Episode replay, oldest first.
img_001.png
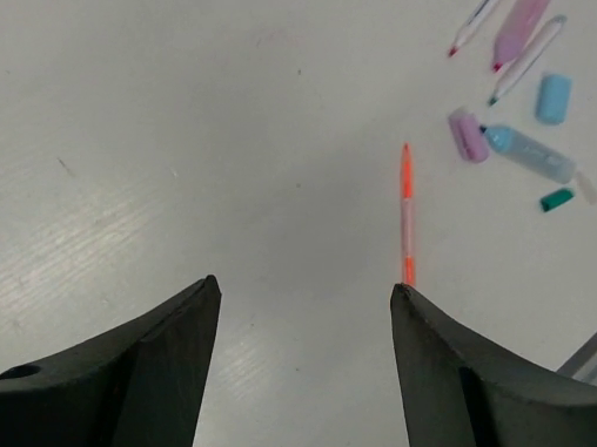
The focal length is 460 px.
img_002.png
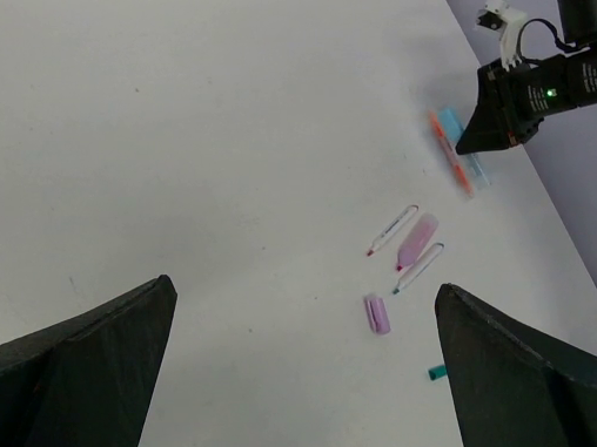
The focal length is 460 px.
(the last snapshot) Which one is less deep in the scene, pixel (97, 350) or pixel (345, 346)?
Pixel (97, 350).

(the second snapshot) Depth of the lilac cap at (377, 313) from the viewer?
51.0 cm.

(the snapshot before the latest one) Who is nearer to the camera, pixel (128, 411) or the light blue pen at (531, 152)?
Pixel (128, 411).

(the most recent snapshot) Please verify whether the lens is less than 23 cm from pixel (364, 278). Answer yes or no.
No.

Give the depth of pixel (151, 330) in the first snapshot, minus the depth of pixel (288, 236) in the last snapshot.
-40.7 cm.

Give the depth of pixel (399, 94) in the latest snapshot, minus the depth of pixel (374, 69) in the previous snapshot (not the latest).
30.4 cm.

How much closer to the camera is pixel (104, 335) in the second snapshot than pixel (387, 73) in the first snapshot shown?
27.1 cm.

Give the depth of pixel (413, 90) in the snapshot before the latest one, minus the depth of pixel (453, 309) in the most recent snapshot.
25.3 cm.

